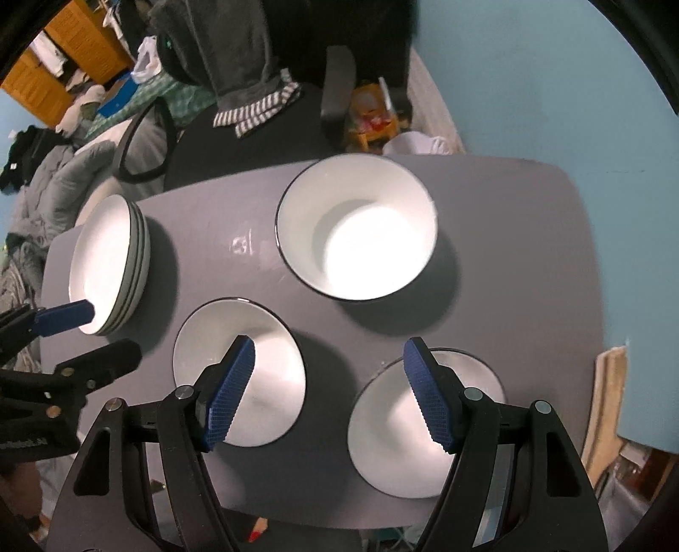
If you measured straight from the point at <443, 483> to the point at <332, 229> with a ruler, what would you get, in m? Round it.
about 0.22 m
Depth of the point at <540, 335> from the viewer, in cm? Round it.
about 18 cm
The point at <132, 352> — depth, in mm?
about 98 mm
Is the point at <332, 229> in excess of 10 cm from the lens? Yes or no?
yes
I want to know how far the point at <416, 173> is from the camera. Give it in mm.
about 233 mm
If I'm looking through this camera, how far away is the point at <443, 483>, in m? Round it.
about 0.13 m
